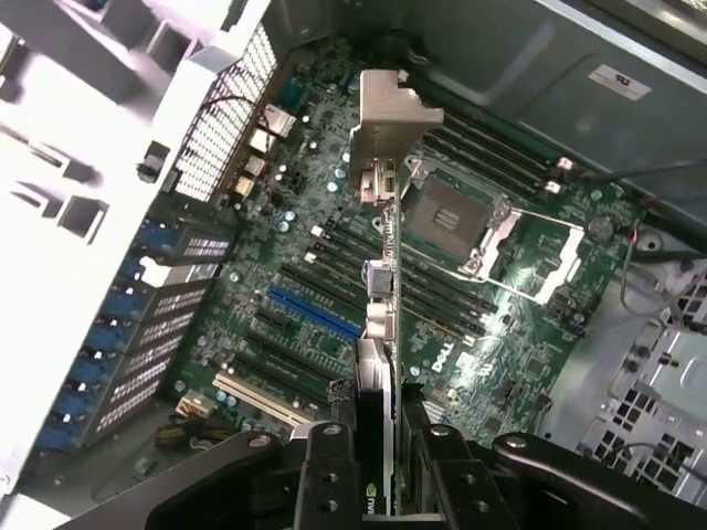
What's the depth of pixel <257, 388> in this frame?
The camera is 352 millimetres from pixel <257, 388>.

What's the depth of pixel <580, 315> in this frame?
The camera is 350 millimetres from pixel <580, 315>.

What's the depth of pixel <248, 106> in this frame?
The camera is 297 millimetres from pixel <248, 106>.

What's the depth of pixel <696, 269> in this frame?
The camera is 356 millimetres from pixel <696, 269>.

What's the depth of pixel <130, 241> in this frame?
The camera is 202 millimetres from pixel <130, 241>.

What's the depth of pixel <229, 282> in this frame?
The camera is 351 millimetres from pixel <229, 282>.

